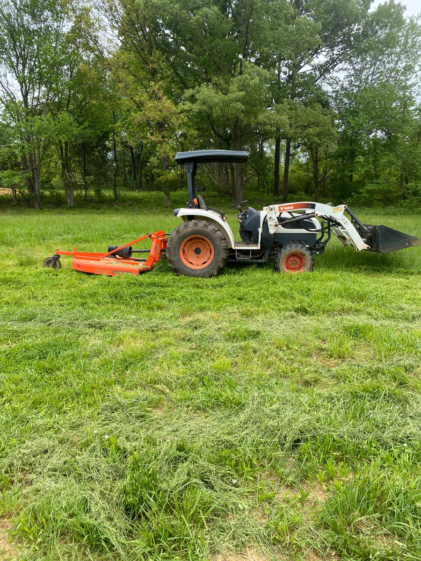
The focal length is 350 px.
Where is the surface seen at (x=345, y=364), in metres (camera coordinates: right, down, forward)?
(1.14, 0.71, 2.93)

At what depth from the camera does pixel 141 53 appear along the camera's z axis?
1959cm

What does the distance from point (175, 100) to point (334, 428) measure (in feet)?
73.9

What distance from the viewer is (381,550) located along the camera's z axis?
4.73 ft

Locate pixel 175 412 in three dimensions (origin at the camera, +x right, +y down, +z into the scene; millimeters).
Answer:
(-234, 885, 2320)

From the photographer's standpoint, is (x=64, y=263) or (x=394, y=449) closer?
(x=394, y=449)

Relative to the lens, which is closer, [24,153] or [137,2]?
[137,2]

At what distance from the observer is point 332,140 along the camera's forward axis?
20031 millimetres

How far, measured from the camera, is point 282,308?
14.3 ft

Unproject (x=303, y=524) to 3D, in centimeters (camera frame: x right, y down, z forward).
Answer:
(42, 111, 157)

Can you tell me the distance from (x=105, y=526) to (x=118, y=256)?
211 inches

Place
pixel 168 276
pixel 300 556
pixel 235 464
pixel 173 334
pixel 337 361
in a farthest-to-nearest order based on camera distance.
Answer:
pixel 168 276
pixel 173 334
pixel 337 361
pixel 235 464
pixel 300 556

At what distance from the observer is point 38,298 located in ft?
15.6

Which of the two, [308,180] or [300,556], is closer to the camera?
[300,556]

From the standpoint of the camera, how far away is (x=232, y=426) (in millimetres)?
2162

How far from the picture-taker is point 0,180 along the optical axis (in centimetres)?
2075

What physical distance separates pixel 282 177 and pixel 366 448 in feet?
108

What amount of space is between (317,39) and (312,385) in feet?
66.8

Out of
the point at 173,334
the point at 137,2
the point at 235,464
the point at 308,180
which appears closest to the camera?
the point at 235,464

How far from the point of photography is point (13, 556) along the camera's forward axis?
4.77 ft

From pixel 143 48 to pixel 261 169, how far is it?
13.7 metres

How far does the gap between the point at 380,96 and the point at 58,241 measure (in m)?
22.6

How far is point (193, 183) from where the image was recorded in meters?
6.25
